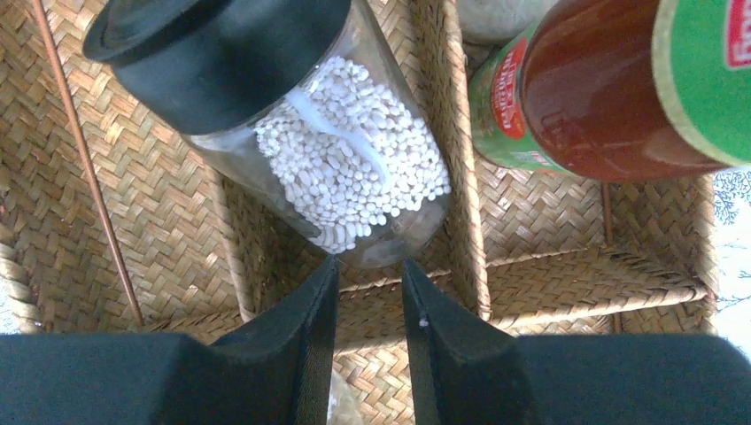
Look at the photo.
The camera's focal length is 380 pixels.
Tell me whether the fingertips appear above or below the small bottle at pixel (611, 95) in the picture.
below
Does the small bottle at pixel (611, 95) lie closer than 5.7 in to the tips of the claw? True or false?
true
